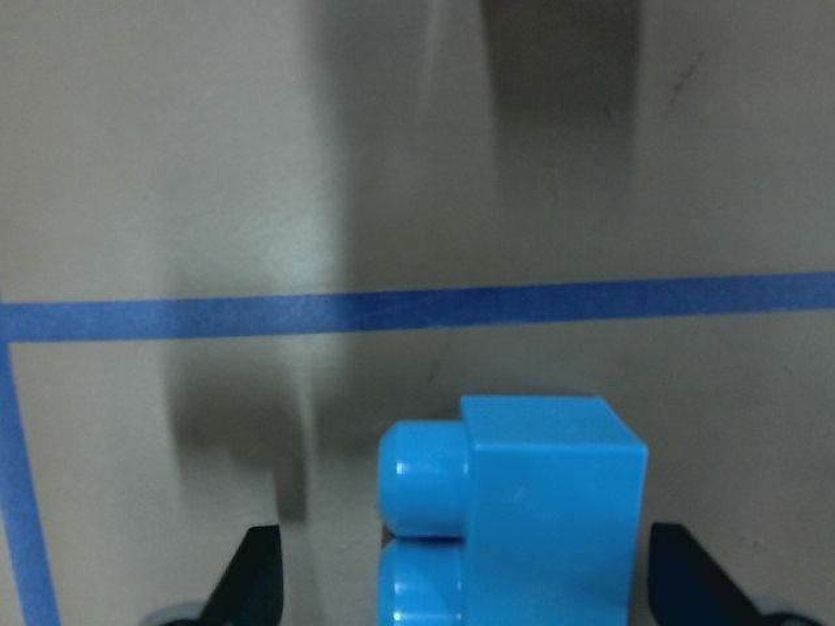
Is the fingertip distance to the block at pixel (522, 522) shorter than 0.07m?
Yes
